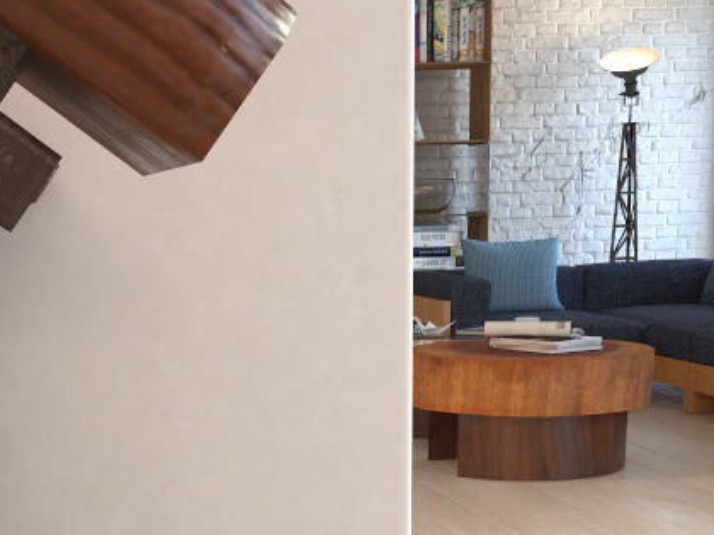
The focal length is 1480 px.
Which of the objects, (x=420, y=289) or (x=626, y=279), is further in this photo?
(x=626, y=279)

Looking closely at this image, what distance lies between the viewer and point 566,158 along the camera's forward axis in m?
9.38

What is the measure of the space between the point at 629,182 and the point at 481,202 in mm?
896

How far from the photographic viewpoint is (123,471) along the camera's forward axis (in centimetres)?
128

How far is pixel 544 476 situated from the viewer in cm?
546

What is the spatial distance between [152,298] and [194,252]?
53 millimetres

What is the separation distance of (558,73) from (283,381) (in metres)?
8.21

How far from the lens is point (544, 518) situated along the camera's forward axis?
480 centimetres

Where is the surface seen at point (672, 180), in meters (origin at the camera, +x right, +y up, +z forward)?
(1.88, 0.48, 9.55)

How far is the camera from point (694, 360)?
713 centimetres

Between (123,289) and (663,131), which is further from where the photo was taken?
(663,131)

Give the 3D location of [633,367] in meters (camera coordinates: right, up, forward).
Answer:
(0.98, -0.37, 5.50)

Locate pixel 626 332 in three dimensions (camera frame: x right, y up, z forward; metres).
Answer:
(1.31, -0.33, 7.56)

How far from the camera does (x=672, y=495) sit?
17.0 feet

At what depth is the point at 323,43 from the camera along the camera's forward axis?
1311 millimetres

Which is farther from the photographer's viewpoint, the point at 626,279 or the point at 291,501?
the point at 626,279

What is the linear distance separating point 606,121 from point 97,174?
27.4ft

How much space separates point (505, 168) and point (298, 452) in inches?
317

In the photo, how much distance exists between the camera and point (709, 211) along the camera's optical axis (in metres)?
9.61

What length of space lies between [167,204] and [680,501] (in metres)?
4.08

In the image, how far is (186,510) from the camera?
1295 mm

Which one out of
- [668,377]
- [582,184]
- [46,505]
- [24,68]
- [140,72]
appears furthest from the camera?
[582,184]

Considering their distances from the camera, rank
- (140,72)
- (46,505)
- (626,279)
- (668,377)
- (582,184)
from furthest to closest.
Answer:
(582,184) > (626,279) > (668,377) > (46,505) > (140,72)
